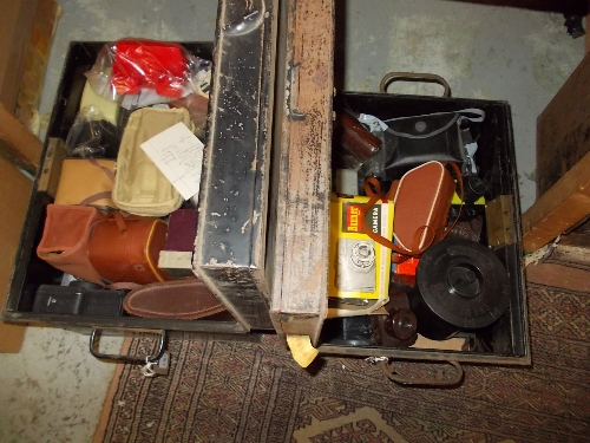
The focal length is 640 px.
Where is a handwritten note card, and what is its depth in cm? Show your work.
Location: (177, 157)
Opposite edges: (164, 131), (195, 194)
Size in pixels = sqrt((195 - 164)^2 + (194 - 131)^2) = 70 px
Real size ≈ 9.9 cm
Distance = focal length * real size / size in pixels = 640 * 9.9 / 70 = 90.5 cm
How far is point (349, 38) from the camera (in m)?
1.167
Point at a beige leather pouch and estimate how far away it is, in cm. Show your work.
Location: (141, 168)
Opposite edges: (139, 214), (152, 108)
Size in pixels = sqrt((152 - 139)^2 + (214 - 108)^2) = 107 px
Real size ≈ 15.1 cm
Distance = focal length * real size / size in pixels = 640 * 15.1 / 107 = 90.3 cm
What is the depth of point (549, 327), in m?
1.009
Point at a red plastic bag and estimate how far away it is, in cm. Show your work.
Location: (148, 73)
Opposite edges: (86, 72), (209, 73)
Size in pixels = sqrt((209 - 86)^2 + (73 - 72)^2) = 123 px
Real size ≈ 18.7 cm
Distance = focal length * real size / size in pixels = 640 * 18.7 / 123 = 97.3 cm
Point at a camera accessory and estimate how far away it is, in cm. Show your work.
Location: (458, 288)
Opposite edges: (418, 330), (493, 253)
Size in pixels = sqrt((493 - 418)^2 + (330 - 253)^2) = 107 px
Real size ≈ 14.7 cm
Distance = focal length * real size / size in pixels = 640 * 14.7 / 107 = 87.9 cm
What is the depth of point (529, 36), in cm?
117.6
